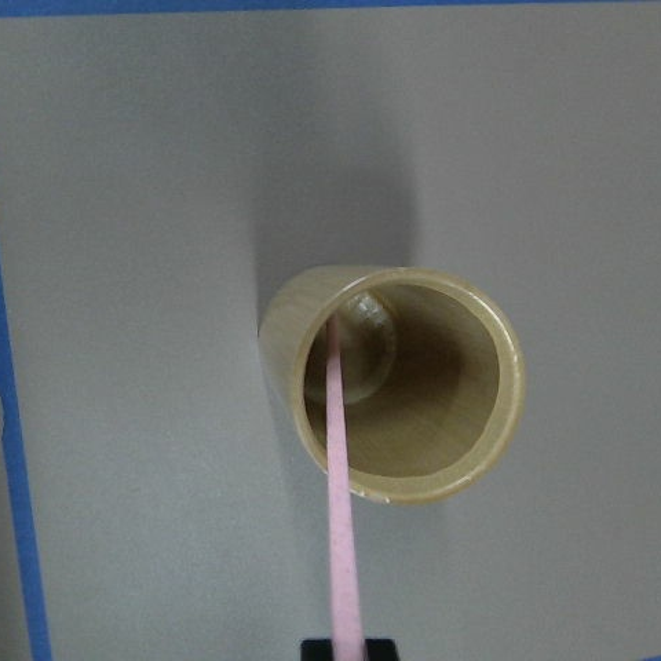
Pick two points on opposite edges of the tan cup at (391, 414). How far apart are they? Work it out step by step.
True size ≈ 7.9 cm
Endpoints: (391, 267), (391, 503)
Size in pixels = 503 − 267 = 236 px
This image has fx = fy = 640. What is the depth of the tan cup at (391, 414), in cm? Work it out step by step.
Depth = focal length × true size / size in pixels = 640 × 7.9 / 236 = 21.4 cm
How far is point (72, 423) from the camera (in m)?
0.32
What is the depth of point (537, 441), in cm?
36.1
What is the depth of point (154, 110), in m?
0.31
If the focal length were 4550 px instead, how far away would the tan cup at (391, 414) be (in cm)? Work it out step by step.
Depth = focal length × true size / size in pixels = 4550 × 7.9 / 236 = 152.3 cm
